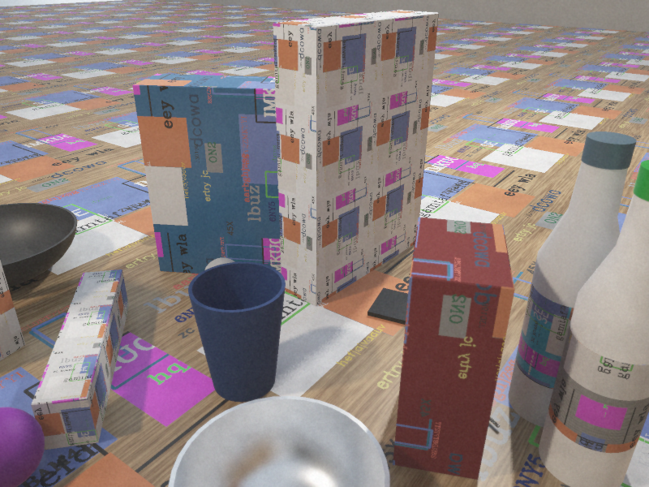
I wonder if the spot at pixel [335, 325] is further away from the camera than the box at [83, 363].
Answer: Yes.
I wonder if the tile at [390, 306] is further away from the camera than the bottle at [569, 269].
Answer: Yes.
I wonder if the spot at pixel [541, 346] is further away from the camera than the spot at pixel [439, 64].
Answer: No.
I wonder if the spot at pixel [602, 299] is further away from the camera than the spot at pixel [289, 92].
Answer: No.
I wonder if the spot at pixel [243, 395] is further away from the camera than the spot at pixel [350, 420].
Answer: Yes.
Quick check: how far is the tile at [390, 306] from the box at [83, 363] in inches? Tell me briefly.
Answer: I get 12.0 in.
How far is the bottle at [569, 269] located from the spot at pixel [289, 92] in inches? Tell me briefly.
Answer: 11.4 in or so.
